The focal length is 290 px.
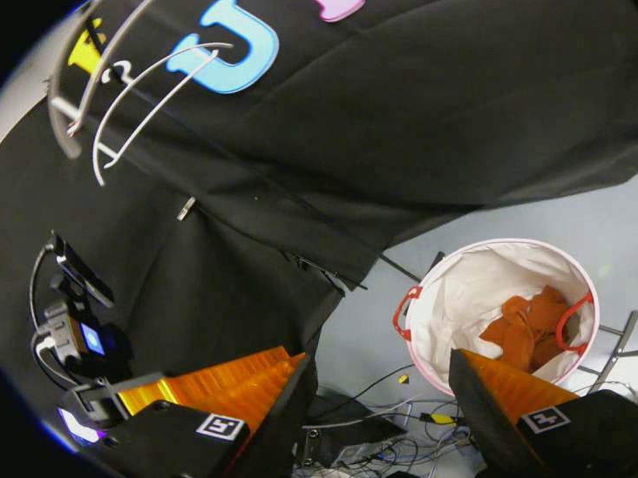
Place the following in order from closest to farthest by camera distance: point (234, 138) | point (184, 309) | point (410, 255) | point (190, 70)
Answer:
point (190, 70) < point (234, 138) < point (184, 309) < point (410, 255)

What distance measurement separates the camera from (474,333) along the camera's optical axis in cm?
72.9

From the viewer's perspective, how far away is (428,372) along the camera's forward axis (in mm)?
477

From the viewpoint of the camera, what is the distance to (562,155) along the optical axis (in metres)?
0.63

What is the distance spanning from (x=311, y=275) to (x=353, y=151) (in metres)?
0.79

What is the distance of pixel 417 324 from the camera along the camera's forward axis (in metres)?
0.56

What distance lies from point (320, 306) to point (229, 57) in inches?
50.81

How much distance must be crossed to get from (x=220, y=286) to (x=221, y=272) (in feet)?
0.21

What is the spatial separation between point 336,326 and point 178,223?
97.3 centimetres

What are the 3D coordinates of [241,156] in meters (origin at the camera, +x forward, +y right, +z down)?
(0.858, -0.262, -0.300)

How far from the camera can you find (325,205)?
1.04 m

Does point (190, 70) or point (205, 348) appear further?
point (205, 348)

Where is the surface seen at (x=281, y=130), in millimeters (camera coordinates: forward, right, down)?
(753, -122, -353)

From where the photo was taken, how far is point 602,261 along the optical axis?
0.58m

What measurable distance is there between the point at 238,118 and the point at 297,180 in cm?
32.5

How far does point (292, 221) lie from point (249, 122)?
508 mm

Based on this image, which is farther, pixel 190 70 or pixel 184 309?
pixel 184 309

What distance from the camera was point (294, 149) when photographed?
2.676 feet

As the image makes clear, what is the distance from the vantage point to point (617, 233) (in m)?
0.56

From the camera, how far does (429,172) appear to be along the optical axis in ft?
2.74

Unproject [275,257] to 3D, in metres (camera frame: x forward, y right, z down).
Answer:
(1.266, -0.199, 0.094)

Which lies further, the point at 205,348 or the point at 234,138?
the point at 205,348

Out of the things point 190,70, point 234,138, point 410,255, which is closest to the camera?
point 190,70
